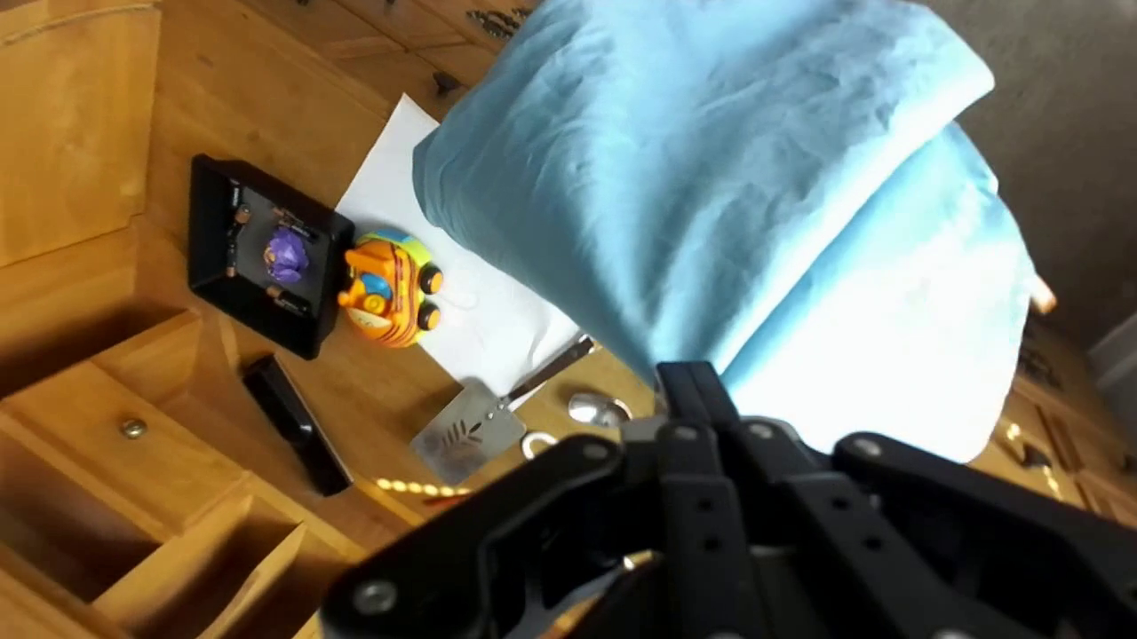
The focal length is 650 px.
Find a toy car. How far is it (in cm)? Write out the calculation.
Pixel: (386, 290)
Opposite edges: (387, 345), (392, 230)
Size in the image = sqrt((392 - 387)**2 + (345 - 230)**2) = 115 px
Real size ~ 11.5 cm
Depth = focal length * real size / size in the image = 650 * 11.5 / 115 = 65.0 cm
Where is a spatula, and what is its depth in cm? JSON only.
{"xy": [469, 432], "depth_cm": 71.0}
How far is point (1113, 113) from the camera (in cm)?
101.2
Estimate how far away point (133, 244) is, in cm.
77.7
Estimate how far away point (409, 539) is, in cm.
9.7
